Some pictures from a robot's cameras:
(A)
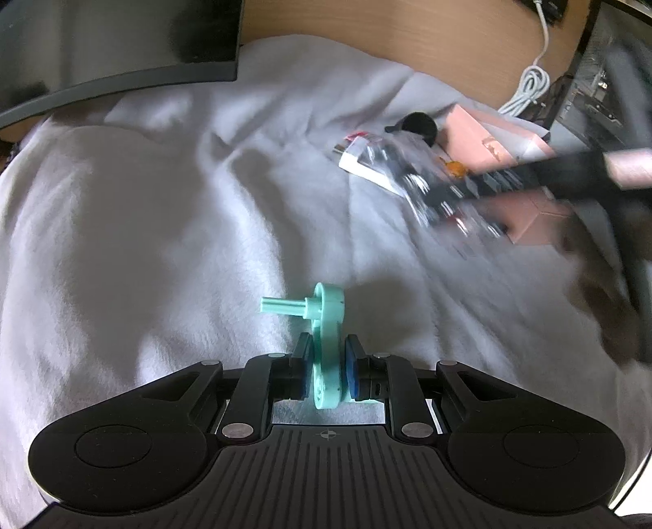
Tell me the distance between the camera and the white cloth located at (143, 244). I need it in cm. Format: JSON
{"result_cm": 17.5}

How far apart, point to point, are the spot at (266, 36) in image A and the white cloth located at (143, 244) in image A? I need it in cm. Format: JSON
{"result_cm": 30.3}

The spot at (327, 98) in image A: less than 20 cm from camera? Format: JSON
{"result": false}

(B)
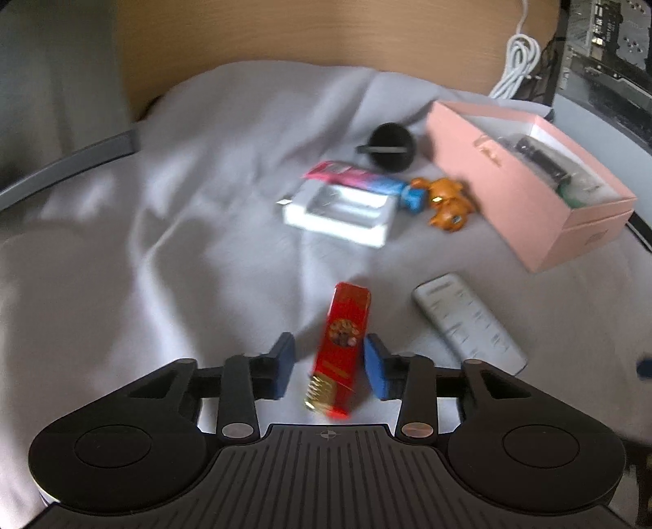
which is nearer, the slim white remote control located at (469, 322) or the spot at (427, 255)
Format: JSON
{"result": "slim white remote control located at (469, 322)"}

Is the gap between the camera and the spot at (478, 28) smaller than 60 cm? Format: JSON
{"result": true}

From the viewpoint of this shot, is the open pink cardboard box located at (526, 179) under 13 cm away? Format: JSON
{"result": false}

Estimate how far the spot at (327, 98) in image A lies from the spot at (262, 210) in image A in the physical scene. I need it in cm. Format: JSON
{"result_cm": 18.3}

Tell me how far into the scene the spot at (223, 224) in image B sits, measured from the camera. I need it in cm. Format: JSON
{"result_cm": 24.2}

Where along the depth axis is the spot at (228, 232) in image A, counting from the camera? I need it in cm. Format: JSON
{"result_cm": 20.6}

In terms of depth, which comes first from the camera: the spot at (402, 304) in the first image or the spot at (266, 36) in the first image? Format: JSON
{"result": "spot at (402, 304) in the first image"}

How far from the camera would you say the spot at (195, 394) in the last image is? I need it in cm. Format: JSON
{"result_cm": 7.7}

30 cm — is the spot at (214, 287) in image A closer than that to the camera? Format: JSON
{"result": true}

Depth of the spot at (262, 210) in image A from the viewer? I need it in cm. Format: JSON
{"result_cm": 21.3}

